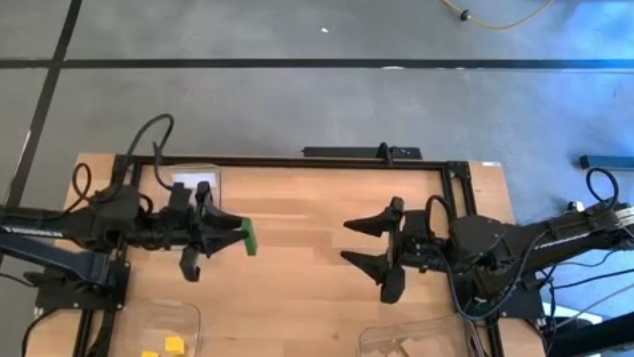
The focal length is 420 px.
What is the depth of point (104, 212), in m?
0.626
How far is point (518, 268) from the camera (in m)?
0.871
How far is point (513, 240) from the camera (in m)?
0.684
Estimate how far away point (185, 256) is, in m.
0.640
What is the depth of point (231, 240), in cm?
70.2
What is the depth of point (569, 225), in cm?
68.5
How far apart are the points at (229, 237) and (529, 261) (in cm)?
60.8
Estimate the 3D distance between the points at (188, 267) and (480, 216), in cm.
43.8
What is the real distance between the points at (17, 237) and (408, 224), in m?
0.707
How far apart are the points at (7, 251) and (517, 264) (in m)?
0.999
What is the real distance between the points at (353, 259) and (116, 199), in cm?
37.8
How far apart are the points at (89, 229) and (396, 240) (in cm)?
50.4
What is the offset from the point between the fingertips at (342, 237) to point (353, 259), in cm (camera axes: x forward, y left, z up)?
-2.6, -1.4, -3.4
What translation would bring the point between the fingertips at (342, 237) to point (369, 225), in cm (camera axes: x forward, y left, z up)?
1.6, -4.8, 2.0
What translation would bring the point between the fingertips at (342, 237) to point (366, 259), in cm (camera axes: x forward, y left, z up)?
-3.6, -3.3, -3.3
